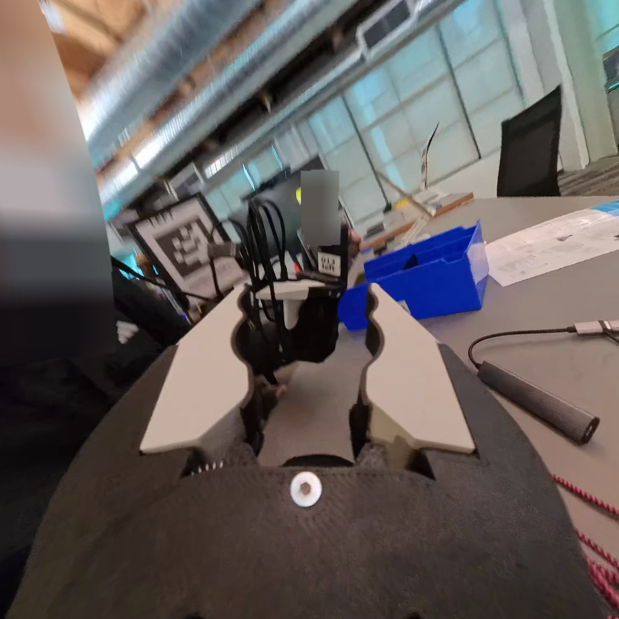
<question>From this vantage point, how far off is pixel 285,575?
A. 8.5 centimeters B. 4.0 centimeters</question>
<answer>B</answer>
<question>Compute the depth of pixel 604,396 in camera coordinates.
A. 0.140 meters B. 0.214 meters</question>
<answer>B</answer>
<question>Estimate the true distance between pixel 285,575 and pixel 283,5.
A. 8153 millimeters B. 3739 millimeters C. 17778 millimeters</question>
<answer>B</answer>
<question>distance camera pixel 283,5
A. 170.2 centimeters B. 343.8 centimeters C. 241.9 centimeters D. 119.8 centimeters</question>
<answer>C</answer>
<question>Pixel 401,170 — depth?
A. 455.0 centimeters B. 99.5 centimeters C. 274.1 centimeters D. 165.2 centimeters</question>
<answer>A</answer>
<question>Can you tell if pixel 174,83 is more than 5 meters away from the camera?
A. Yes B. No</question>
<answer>B</answer>
